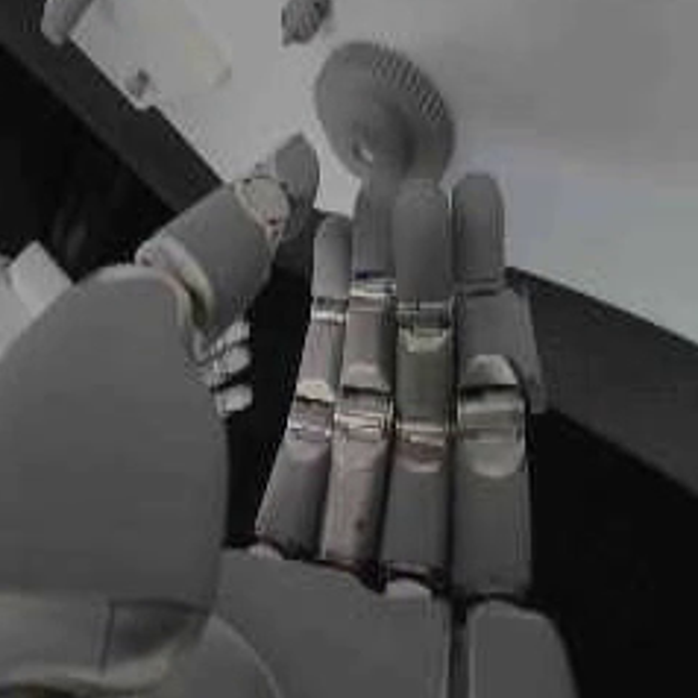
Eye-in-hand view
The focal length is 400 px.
Measured from the camera, the gear seen at 382,107 is 0.135 meters away.
Measured from the camera, the small peg seen at 306,13 is 0.116 meters away.
The scene depth at point 511,101 is 0.117 meters.
